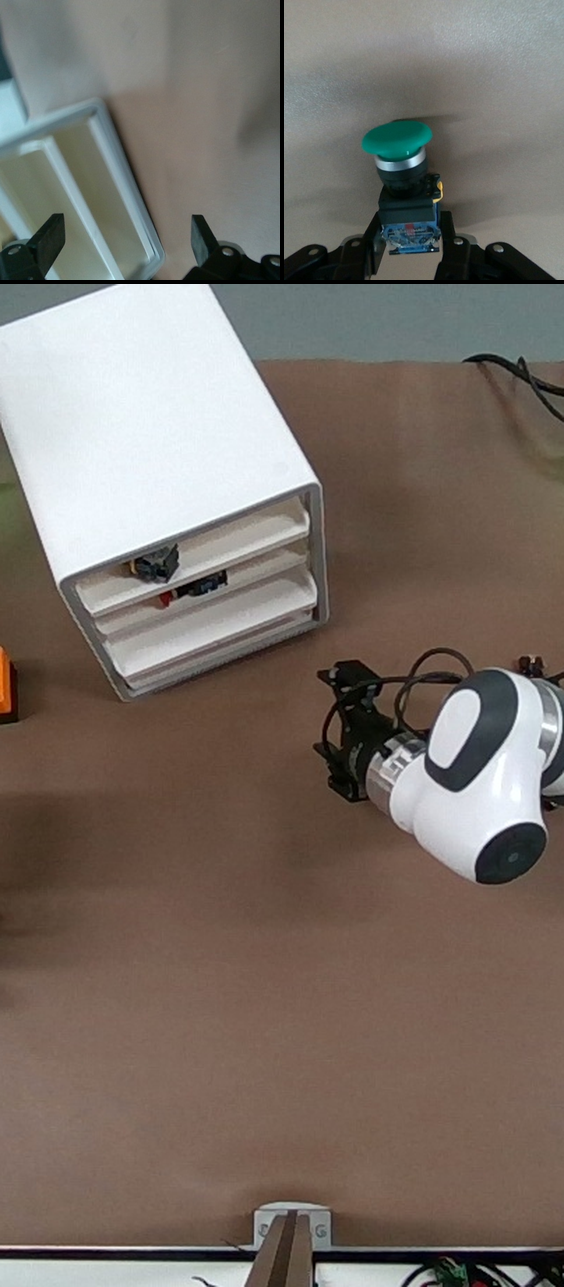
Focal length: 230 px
Out of the point at (x=510, y=62) and the point at (x=457, y=171), the one further from the camera is the point at (x=457, y=171).
The point at (x=535, y=68) lies at roughly 12.2 cm from the camera.
In camera coordinates, the button at (x=397, y=140) has a depth of 11.8 cm.
